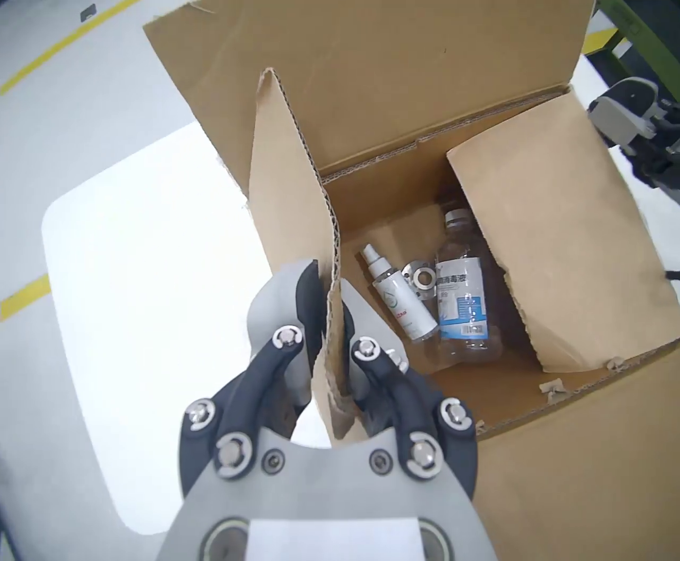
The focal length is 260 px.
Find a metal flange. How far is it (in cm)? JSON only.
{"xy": [423, 277], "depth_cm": 34.3}
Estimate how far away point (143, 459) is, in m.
0.362
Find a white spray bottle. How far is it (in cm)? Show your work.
Pixel: (398, 299)
Edge pixels: (364, 248), (428, 337)
Apparent size = sqrt((428 - 364)^2 + (337 - 248)^2) = 110 px
Actual size ≈ 13.7 cm
Distance = focal length * actual size / apparent size = 260 * 13.7 / 110 = 32.4 cm
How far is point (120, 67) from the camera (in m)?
1.181
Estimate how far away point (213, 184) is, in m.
0.403
